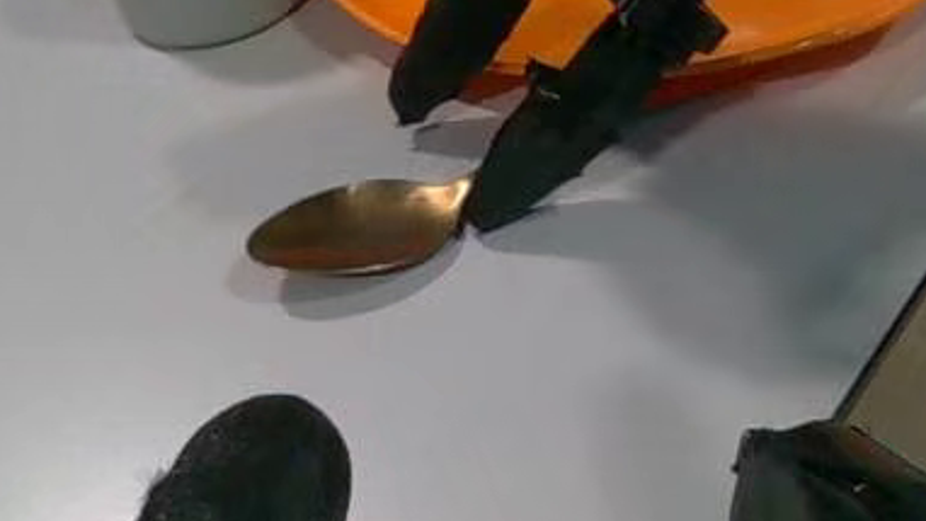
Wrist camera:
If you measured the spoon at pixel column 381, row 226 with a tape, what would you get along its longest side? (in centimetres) 6.2 cm
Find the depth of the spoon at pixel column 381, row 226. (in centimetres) 29.3 cm
